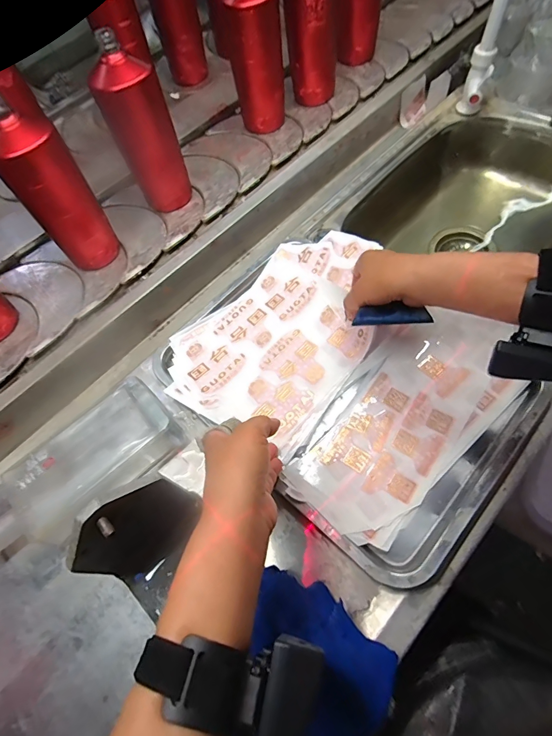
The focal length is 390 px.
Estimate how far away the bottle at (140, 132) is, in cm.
53.3
